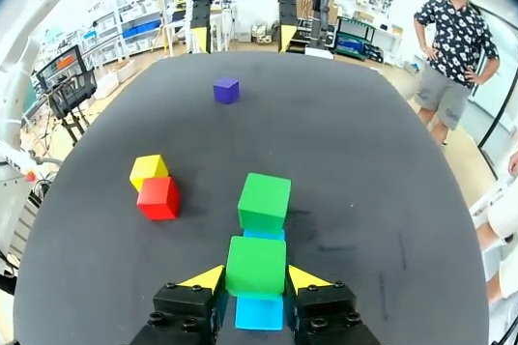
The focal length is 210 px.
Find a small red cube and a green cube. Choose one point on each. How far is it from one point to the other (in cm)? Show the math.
Small red cube: pixel (158, 198), depth ≈ 16.1 cm
Green cube: pixel (263, 201), depth ≈ 12.7 cm
Difference across the image ≈ 9.1 cm
Depth difference = 16.1 - 12.7 = 3.4 cm
Straight-line distance = sqrt(difference across the image^2 + depth difference^2) = sqrt(9.1^2 + 3.4^2) = 9.7 cm
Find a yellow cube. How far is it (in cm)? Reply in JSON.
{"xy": [147, 166], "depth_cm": 18.1}
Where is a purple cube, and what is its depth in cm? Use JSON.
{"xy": [227, 87], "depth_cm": 27.5}
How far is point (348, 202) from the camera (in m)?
0.20
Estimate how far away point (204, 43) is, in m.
0.19
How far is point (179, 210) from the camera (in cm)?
18.8
